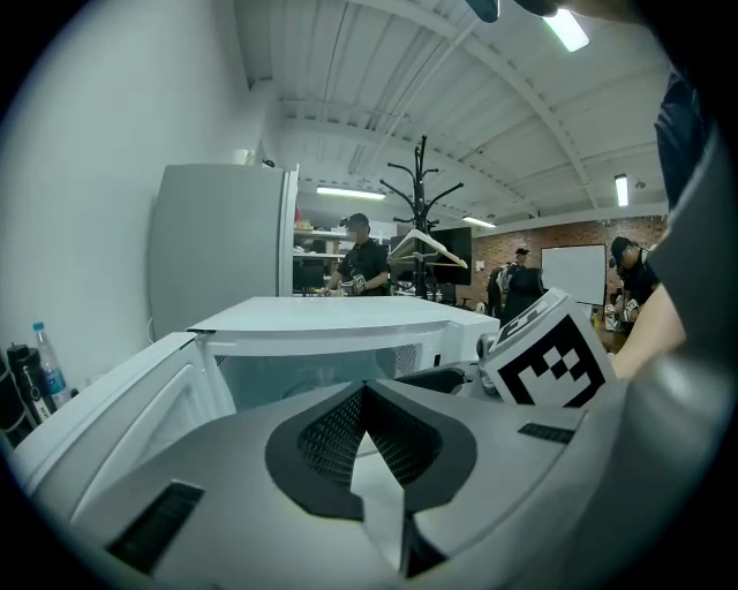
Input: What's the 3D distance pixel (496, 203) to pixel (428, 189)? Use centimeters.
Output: Around 172.2 centimeters.
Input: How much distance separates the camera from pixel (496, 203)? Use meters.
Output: Around 3.192 meters.
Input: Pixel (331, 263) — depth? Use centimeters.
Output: Around 346.7 centimeters.
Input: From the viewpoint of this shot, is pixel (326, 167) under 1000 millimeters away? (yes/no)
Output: No.
